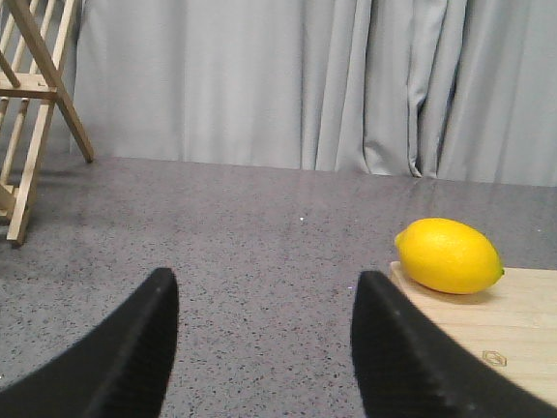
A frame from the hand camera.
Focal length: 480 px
If I wanted my jaws lined up with the lemon, how far would I slide sideways? Give it in cm.
right 15.3 centimetres
How far should I advance the hand so its fingertips are level with the lemon? Give it in cm.
25.4 centimetres
